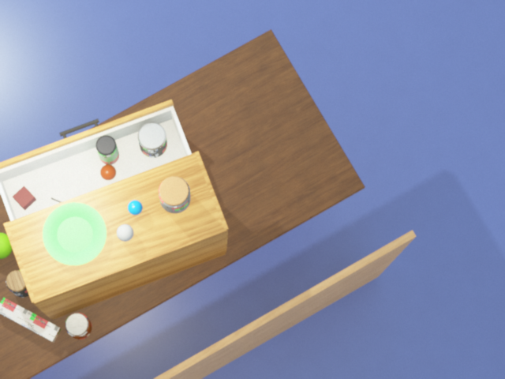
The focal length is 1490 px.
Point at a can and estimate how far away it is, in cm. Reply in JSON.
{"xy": [107, 149], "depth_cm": 380.7}
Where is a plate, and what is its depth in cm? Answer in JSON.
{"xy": [74, 234], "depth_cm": 375.1}
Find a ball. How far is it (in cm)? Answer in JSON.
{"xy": [108, 172], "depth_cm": 388.9}
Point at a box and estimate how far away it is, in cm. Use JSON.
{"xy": [29, 320], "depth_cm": 412.7}
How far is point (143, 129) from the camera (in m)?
3.84
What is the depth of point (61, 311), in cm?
406.4
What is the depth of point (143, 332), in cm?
486.6
